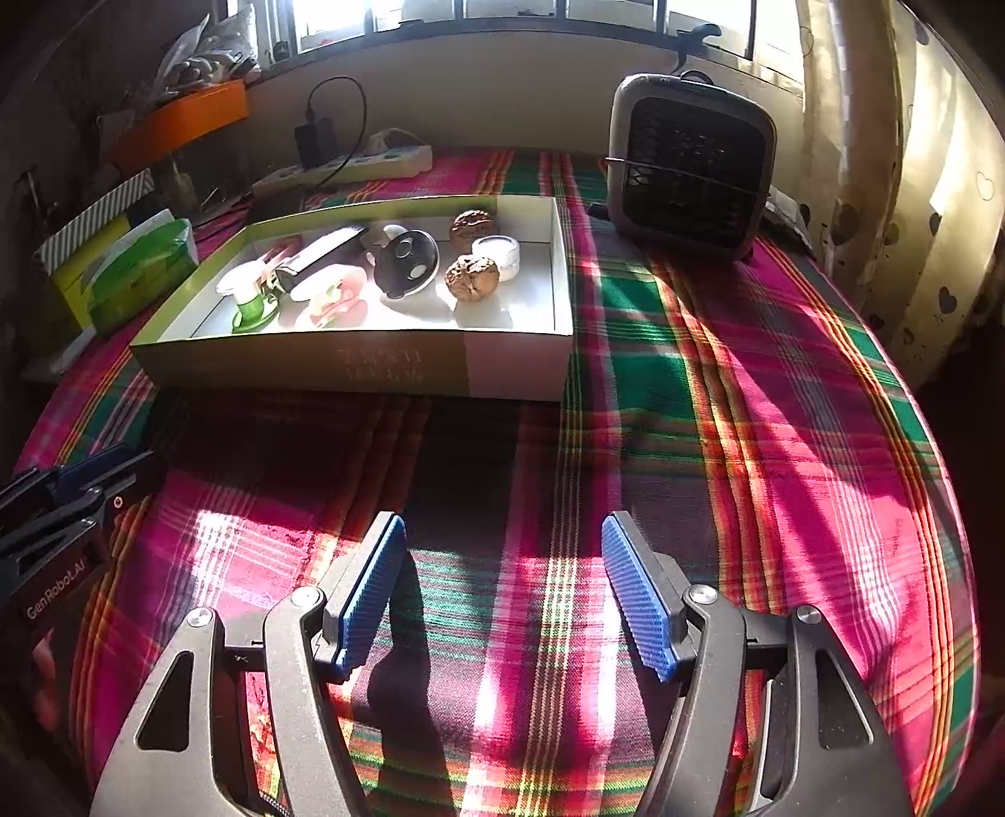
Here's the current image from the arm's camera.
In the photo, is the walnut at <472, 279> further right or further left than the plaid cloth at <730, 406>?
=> left
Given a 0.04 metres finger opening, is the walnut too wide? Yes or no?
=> no
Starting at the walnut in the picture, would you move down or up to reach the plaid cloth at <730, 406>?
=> down
